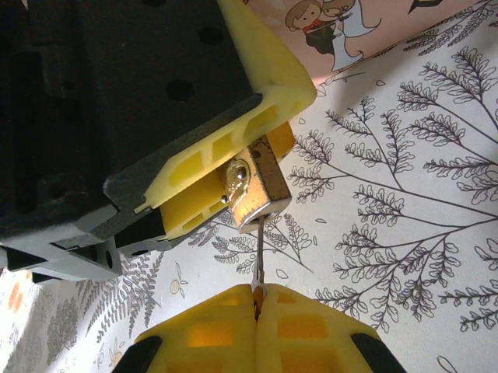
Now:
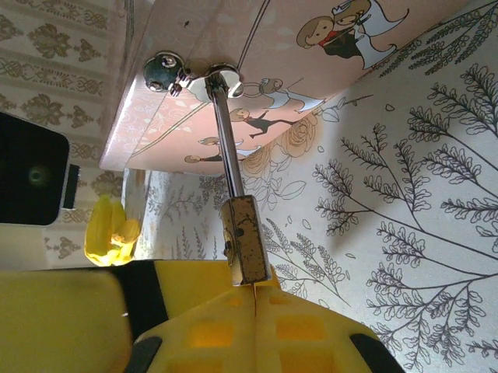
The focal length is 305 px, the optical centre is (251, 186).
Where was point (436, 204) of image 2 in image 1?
[418, 165]
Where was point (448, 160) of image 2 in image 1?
[434, 126]
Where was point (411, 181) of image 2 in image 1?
[395, 146]
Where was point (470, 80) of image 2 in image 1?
[460, 59]
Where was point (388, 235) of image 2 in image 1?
[366, 197]
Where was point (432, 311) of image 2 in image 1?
[405, 267]
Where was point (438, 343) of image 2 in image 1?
[408, 299]
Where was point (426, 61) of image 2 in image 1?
[420, 45]
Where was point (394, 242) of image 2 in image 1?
[371, 203]
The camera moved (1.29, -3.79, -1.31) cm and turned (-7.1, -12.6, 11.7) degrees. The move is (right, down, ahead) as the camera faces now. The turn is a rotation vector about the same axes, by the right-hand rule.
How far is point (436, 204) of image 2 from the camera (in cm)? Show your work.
Same point in image 1: (418, 165)
Lens distortion: small
Corrected for the turn = (418, 165) rotated by (7.1, 12.6, -11.7) degrees = (511, 72)
Parallax in y = 72 - 204 = -132 px
Pixels from centre = 72 - 186 = -114 px
Depth = (focal length * move down - pixels from centre * move ahead) / parallax = (305 * (-3.79) - (-114) * (-1.31)) / (-132) = (-1155.95 - 149.34) / (-132) = -1305.29 / (-132) = 9.9 cm
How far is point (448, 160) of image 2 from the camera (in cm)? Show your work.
Same point in image 1: (434, 126)
Lens distortion: small
Corrected for the turn = (434, 126) rotated by (7.1, 12.6, -11.7) degrees = (527, 18)
Parallax in y = 18 - 160 = -142 px
Pixels from centre = 18 - 186 = -168 px
Depth = (focal length * move down - pixels from centre * move ahead) / parallax = (305 * (-3.79) - (-168) * (-1.31)) / (-142) = (-1155.95 - 220.08) / (-142) = -1376.03 / (-142) = 9.7 cm
